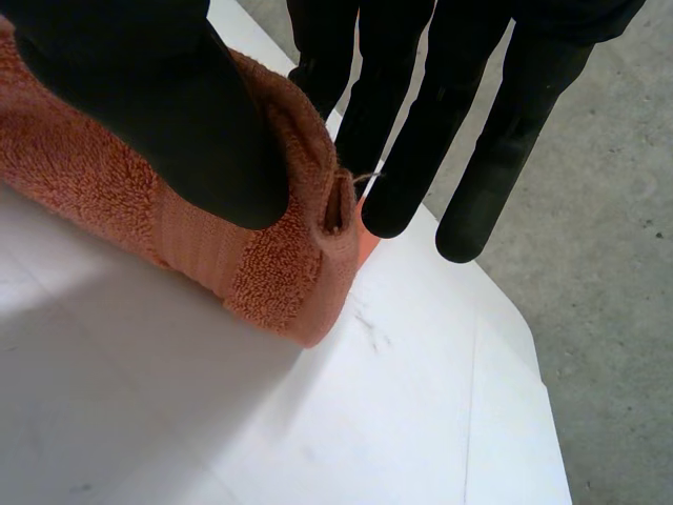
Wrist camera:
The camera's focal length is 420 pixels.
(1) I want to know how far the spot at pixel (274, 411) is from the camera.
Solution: 19.1 centimetres.
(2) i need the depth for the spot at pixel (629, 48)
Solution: 50.3 centimetres.
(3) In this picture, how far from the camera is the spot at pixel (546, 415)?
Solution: 42.5 centimetres.
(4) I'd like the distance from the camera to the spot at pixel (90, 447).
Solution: 13.2 centimetres.
